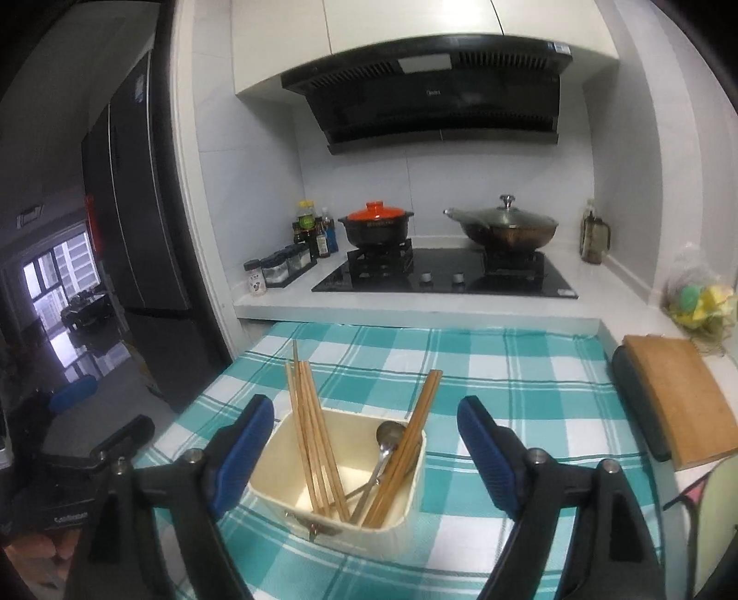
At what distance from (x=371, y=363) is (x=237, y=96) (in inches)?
38.93

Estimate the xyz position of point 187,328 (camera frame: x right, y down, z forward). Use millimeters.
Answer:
(-653, 34, 901)

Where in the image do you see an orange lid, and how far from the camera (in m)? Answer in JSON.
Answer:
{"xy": [375, 213], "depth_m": 0.835}

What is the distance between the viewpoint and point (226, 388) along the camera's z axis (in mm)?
551

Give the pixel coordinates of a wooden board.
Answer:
(683, 397)

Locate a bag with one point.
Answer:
(699, 296)

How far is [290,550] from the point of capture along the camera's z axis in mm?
249

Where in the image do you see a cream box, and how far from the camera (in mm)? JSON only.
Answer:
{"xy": [277, 466], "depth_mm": 278}

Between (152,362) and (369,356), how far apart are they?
1377 mm

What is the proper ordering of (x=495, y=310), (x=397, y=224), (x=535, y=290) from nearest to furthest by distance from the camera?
(x=495, y=310) < (x=535, y=290) < (x=397, y=224)

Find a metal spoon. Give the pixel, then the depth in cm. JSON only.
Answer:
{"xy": [386, 443], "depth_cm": 27.5}

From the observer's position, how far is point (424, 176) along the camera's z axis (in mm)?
998

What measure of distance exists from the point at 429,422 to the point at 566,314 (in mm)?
408

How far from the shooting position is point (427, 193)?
103.0 cm

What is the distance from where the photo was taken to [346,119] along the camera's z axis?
2.720ft

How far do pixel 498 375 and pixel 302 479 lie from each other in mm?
382

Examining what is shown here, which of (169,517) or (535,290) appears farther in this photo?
(535,290)

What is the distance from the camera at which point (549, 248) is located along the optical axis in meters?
0.955

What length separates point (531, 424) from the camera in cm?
36.5

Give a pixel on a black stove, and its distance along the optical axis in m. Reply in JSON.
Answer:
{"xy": [443, 275], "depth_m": 0.792}

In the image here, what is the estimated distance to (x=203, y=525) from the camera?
0.168ft

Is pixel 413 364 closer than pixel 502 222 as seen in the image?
Yes

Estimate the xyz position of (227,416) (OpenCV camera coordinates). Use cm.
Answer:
(-26.2, 18.6, 47.5)
